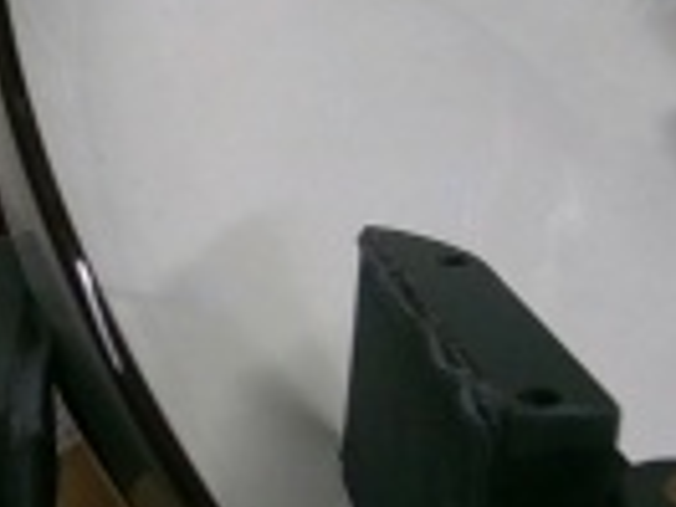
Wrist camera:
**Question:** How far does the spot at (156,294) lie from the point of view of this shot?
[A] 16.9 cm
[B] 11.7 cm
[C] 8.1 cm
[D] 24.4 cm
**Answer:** B

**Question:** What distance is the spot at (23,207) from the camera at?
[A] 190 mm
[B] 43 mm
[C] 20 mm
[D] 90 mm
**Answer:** D

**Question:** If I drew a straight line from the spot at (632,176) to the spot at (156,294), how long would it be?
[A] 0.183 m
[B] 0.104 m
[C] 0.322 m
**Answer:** B

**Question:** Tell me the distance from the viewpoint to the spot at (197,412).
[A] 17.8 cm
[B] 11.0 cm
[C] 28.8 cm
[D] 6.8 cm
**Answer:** B

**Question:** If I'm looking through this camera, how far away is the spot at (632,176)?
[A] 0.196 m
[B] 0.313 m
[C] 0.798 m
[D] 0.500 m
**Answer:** A

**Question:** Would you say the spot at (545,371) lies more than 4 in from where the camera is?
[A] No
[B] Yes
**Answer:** A

